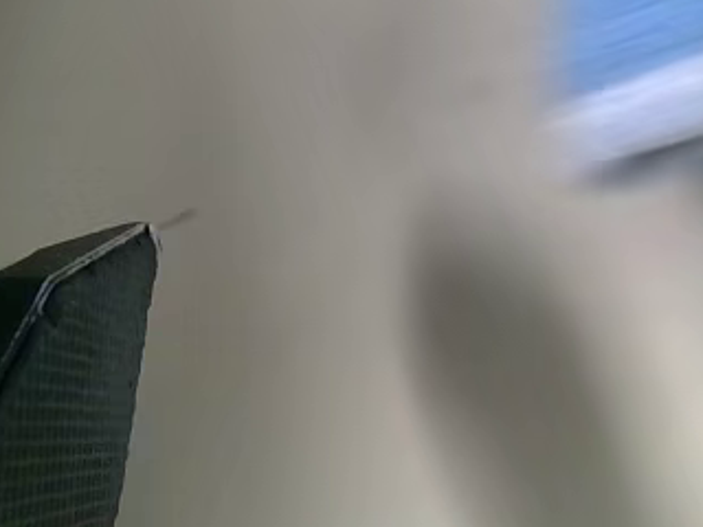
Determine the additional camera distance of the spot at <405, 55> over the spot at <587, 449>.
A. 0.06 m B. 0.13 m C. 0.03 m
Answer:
C
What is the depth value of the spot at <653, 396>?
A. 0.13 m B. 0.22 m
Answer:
A
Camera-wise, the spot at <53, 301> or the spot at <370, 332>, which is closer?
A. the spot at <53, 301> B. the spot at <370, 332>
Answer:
A
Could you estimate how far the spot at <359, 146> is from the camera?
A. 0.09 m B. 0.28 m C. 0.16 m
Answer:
C
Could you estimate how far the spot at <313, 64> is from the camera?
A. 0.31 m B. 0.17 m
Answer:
B
